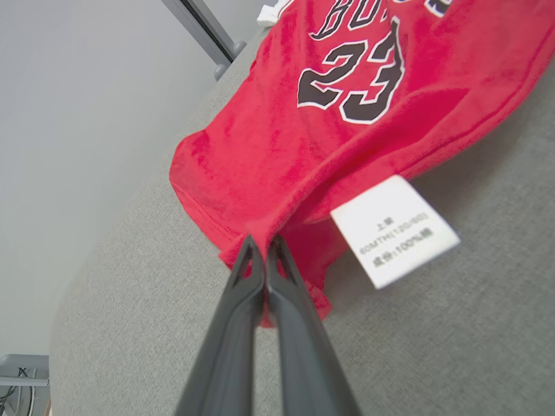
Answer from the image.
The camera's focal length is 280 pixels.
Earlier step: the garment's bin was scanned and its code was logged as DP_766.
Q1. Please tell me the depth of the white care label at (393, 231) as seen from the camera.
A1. 3.5 inches

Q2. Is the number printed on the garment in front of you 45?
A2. No, the number printed on it is 23.

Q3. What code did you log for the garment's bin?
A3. DP_766

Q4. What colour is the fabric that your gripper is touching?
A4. Red.

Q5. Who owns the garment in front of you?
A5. I can't tell from the photo who owns it.

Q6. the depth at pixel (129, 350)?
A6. 10.0 inches

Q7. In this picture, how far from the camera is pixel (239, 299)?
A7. 2.9 inches

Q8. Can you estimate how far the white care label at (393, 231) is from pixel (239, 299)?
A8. 2.0 inches

